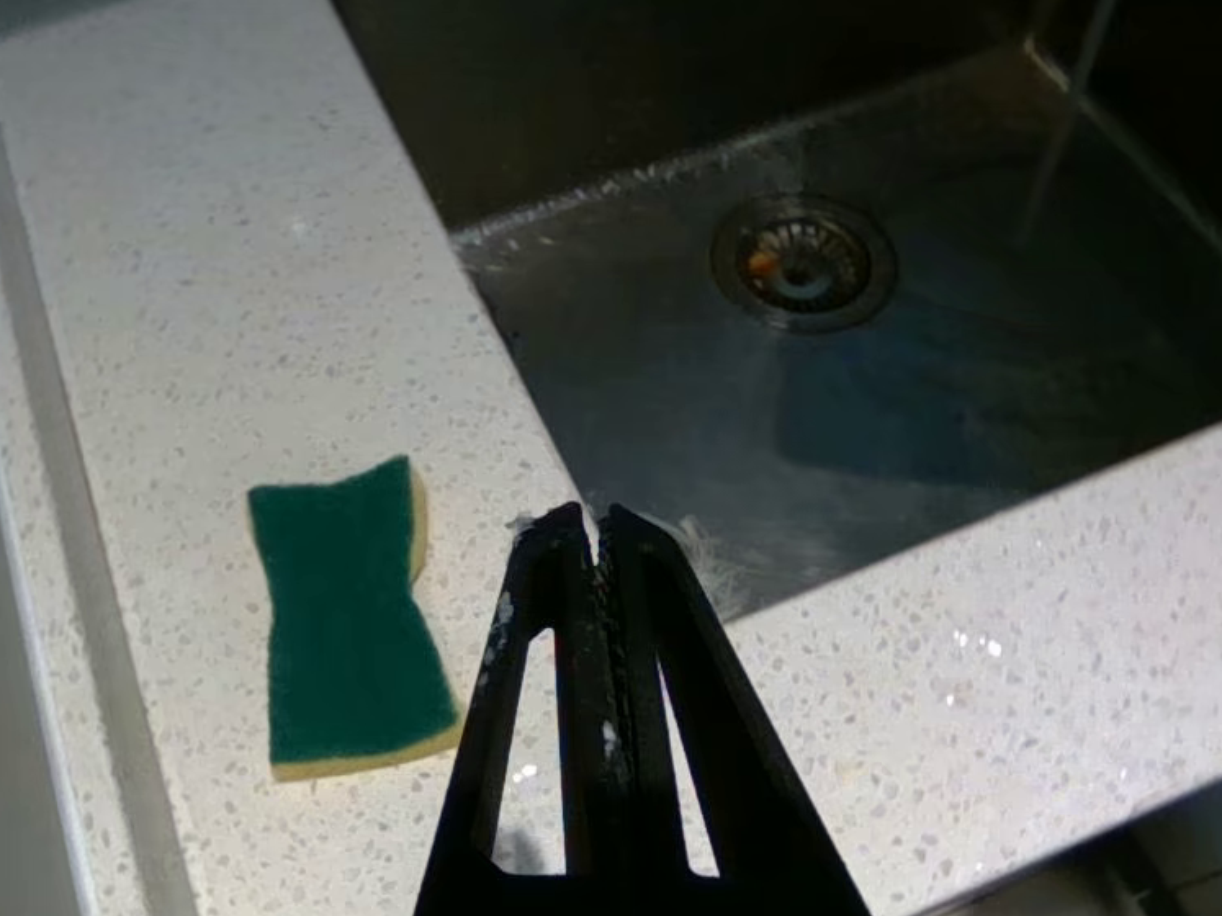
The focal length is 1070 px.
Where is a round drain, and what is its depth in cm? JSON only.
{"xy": [804, 257], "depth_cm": 69.3}
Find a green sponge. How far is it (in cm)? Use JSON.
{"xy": [360, 695], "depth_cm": 31.6}
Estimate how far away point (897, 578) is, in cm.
34.1
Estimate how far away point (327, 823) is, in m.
0.314
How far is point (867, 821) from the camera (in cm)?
30.6
